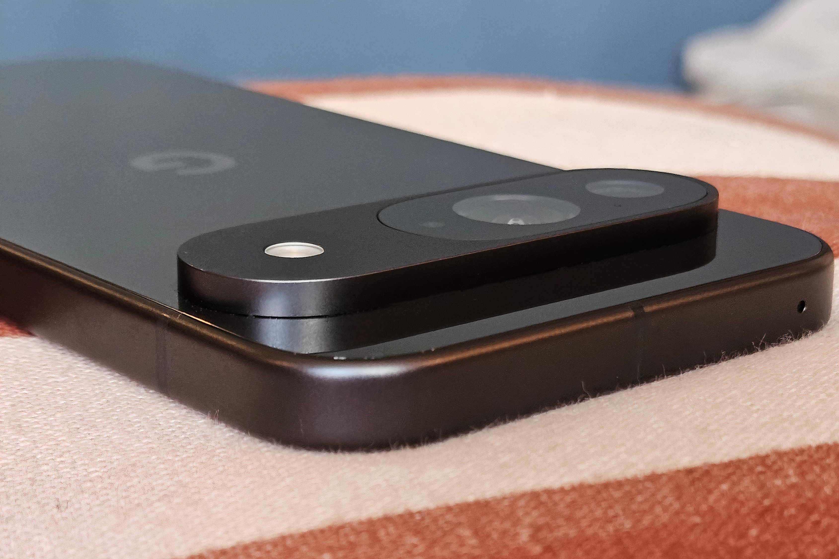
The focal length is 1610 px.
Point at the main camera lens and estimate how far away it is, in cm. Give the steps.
Position in the image: (516, 209)
Edge pixels: (452, 208), (578, 211)
Apparent size = sqrt((578 - 452)^2 + (211 - 208)^2) = 126 px
True size: about 1.4 cm
Depth = focal length * true size / apparent size = 1610 * 1.4 / 126 = 17.9 cm
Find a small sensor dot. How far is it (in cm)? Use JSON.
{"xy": [293, 249], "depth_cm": 15.9}
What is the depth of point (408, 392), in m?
0.145
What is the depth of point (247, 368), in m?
0.147
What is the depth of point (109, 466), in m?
0.150
